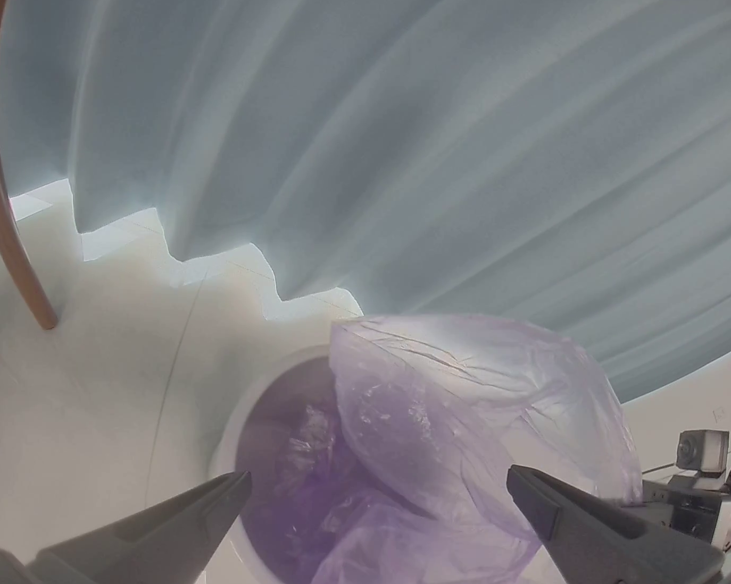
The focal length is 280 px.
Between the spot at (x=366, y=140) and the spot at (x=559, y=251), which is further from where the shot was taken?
the spot at (x=559, y=251)
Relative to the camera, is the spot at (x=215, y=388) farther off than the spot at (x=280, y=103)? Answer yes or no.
yes
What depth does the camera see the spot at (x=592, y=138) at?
31.1cm
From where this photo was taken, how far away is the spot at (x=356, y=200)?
35.9cm
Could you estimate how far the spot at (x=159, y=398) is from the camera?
30.3cm
